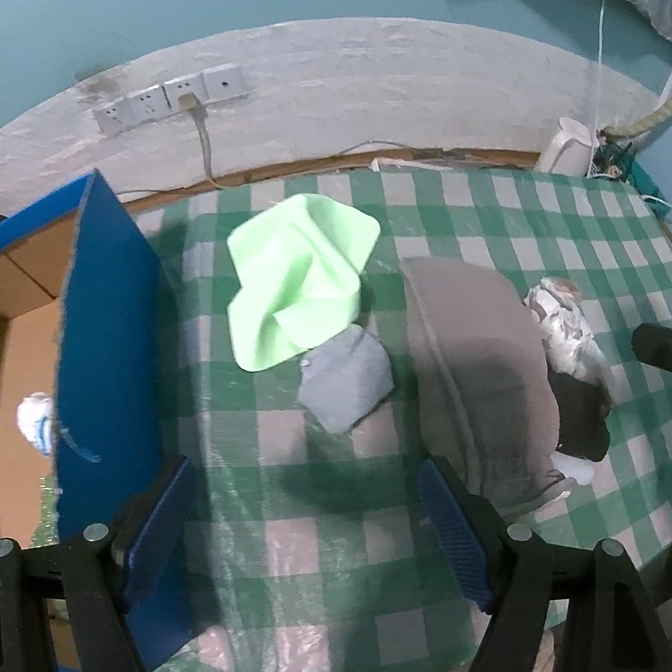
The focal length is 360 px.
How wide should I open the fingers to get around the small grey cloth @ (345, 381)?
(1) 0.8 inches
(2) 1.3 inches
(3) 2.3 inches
(3) 2.3 inches

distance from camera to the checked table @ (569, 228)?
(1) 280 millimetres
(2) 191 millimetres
(1) 280 millimetres

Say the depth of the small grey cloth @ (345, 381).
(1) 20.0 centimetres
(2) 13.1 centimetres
(1) 20.0 centimetres

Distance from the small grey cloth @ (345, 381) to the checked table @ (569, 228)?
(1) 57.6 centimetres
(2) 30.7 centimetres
(2) 30.7 centimetres

